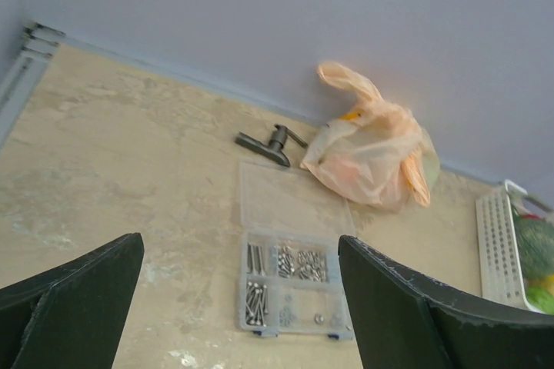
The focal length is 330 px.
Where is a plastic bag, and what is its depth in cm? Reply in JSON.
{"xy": [370, 147], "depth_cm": 53.7}
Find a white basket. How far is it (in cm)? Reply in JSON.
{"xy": [504, 287], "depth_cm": 59.8}
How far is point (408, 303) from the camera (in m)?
0.082
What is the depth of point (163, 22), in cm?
54.2
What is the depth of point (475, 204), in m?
0.768
